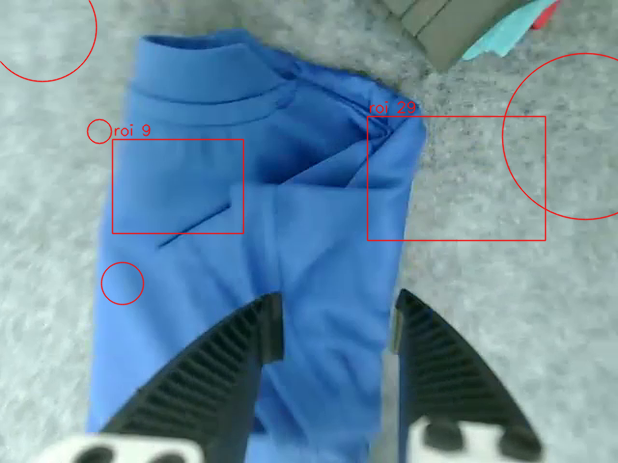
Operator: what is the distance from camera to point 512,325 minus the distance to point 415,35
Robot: About 5.7 centimeters.
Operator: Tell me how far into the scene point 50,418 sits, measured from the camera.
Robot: About 22.1 centimeters.
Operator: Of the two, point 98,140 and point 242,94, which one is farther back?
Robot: Point 98,140.
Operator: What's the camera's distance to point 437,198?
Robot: About 17.8 centimeters.
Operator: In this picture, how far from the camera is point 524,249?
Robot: About 17.7 centimeters.
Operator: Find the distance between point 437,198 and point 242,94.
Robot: About 8.7 centimeters.
